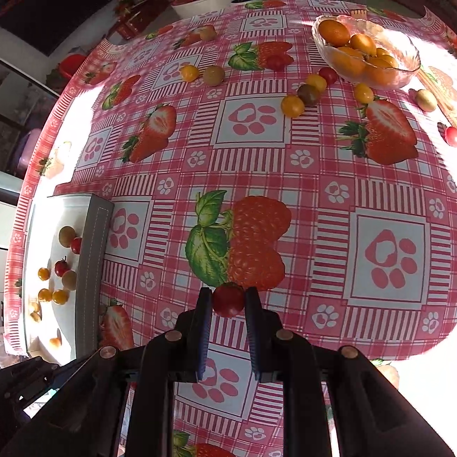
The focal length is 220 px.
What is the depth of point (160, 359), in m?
0.064
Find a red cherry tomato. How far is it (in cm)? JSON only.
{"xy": [227, 295], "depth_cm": 11.9}
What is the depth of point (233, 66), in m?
0.210
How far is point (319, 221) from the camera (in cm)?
15.2
